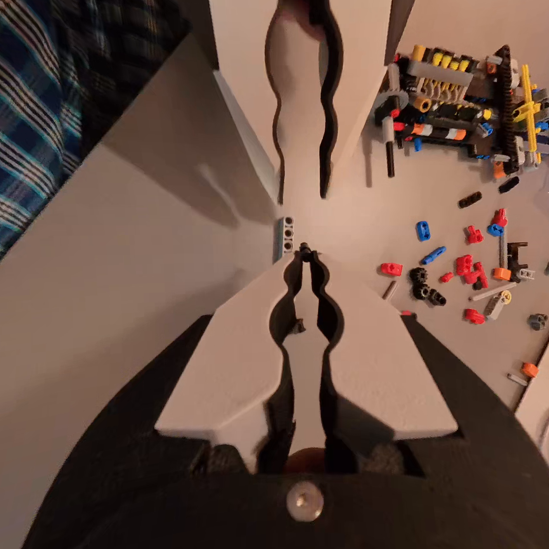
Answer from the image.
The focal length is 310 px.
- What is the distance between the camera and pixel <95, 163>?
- Approximately 7.0 in
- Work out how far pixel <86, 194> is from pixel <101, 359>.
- Approximately 3.4 in
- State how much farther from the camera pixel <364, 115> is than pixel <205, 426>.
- Approximately 3.0 in
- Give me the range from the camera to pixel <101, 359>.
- Approximately 6.9 in
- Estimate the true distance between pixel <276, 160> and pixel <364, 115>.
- Approximately 1.8 in
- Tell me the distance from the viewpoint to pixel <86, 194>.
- Approximately 6.9 in
